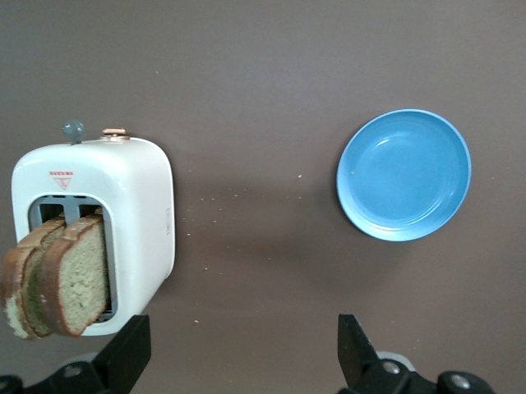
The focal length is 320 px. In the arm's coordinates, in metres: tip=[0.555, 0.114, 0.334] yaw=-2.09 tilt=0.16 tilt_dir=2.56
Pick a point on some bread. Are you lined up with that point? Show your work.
Bread: pixel (20, 266)
Going straight down, the gripper lands at: (260, 186)
Gap right in the picture ≈ -0.210 m
Gap up in the picture ≈ -0.021 m
Picture right, in the arm's axes = (cos(yaw), sin(yaw)) = (cos(-2.09), sin(-2.09)) = (-0.496, -0.868)
Picture up, in the arm's axes = (-sin(yaw), cos(yaw)) = (0.868, -0.496)
Move = gap right · picture right + gap up · picture up = -0.210 · (-0.496, -0.868) + (-0.021) · (0.868, -0.496) = (0.086, 0.193) m
Goal = tip + move = (0.555, 0.114) + (0.086, 0.193) = (0.641, 0.307) m
Length of the move = √(0.086² + 0.193²) = 0.211 m
Lined up (within 0.02 m)? 0.211 ≥ 0.02, so no
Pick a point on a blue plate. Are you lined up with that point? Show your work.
Blue plate: pixel (404, 174)
Going straight down, the gripper lands at: (260, 186)
Gap right in the picture ≈ 0.221 m
Gap up in the picture ≈ 0.015 m
Picture right, in the arm's axes = (cos(yaw), sin(yaw)) = (cos(-2.09), sin(-2.09)) = (-0.496, -0.868)
Picture up, in the arm's axes = (-sin(yaw), cos(yaw)) = (0.868, -0.496)
Move = gap right · picture right + gap up · picture up = 0.221 · (-0.496, -0.868) + 0.015 · (0.868, -0.496) = (-0.097, -0.199) m
Goal = tip + move = (0.555, 0.114) + (-0.097, -0.199) = (0.458, -0.085) m
Length of the move = √((-0.097)² + (-0.199)²) = 0.221 m
Lined up (within 0.02 m)? 0.221 ≥ 0.02, so no
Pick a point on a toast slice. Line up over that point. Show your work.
Toast slice: pixel (74, 268)
Going straight down, the gripper lands at: (260, 186)
Gap right in the picture ≈ -0.176 m
Gap up in the picture ≈ -0.033 m
Picture right, in the arm's axes = (cos(yaw), sin(yaw)) = (cos(-2.09), sin(-2.09)) = (-0.496, -0.868)
Picture up, in the arm's axes = (-sin(yaw), cos(yaw)) = (0.868, -0.496)
Move = gap right · picture right + gap up · picture up = -0.176 · (-0.496, -0.868) + (-0.033) · (0.868, -0.496) = (0.059, 0.169) m
Goal = tip + move = (0.555, 0.114) + (0.059, 0.169) = (0.614, 0.283) m
Length of the move = √(0.059² + 0.169²) = 0.179 m
Lined up before moving (within 0.02 m)? 0.179 ≥ 0.02, so no
